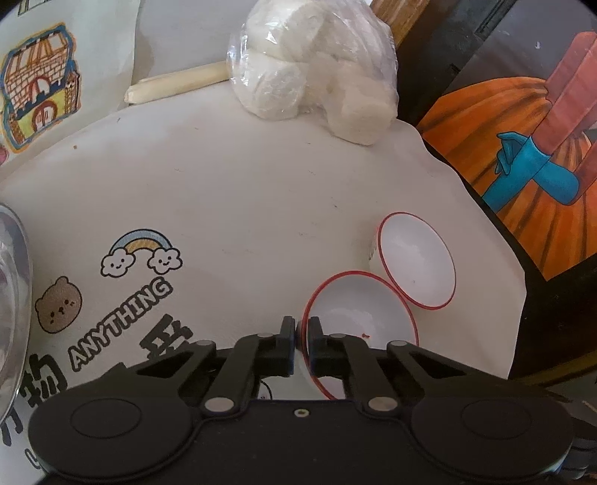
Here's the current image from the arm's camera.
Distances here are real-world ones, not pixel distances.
The distance separating the spot at (179,42) and the spot at (322,115) is roughly 19.2 centimeters.
When the spot at (217,169) and the spot at (316,134) are compared by camera distance, the farther is the spot at (316,134).
Going straight from the spot at (357,73) to the spot at (156,51) covers 21.3 centimeters.
Of the spot at (156,51) and the spot at (322,115), the one with the larger depth is the spot at (322,115).
